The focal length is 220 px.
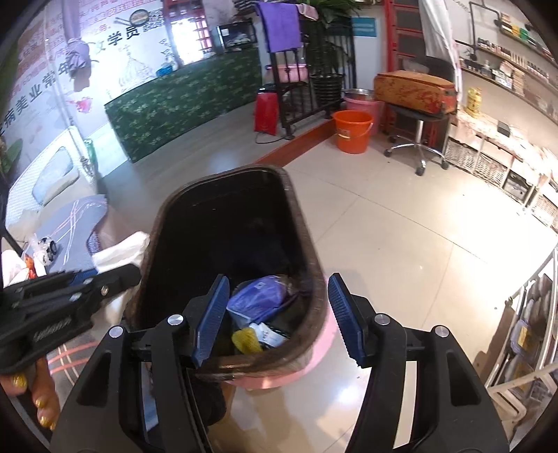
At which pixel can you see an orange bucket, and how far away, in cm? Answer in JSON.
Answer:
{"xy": [351, 131], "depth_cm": 128.2}

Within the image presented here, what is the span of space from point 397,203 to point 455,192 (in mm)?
475

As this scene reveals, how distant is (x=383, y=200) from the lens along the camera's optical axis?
104.6 cm

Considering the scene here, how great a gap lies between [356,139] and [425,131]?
608 millimetres

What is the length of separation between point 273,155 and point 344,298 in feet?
4.38

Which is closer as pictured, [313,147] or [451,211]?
[451,211]

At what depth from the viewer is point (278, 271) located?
1.577ft

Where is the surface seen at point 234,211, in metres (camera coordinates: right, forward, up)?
(-0.083, 0.377, 0.028)

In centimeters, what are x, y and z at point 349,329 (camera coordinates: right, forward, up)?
(2.8, 7.9, -4.2)

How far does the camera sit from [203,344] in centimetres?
6.7

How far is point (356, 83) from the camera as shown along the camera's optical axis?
5.392 ft

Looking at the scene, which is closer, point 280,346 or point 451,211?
point 280,346

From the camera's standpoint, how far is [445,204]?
94.6 centimetres

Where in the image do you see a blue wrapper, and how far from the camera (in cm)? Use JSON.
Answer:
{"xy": [260, 298], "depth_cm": 44.0}

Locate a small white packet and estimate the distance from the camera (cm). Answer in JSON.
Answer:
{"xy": [270, 335], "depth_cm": 37.0}

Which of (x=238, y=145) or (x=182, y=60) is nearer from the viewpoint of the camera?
(x=238, y=145)

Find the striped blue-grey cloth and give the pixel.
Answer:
(75,223)

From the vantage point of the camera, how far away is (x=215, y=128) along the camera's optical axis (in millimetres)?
1880

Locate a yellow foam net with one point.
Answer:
(246,342)

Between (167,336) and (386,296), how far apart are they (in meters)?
0.81

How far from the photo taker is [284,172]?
0.29 meters

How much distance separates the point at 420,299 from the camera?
661 mm
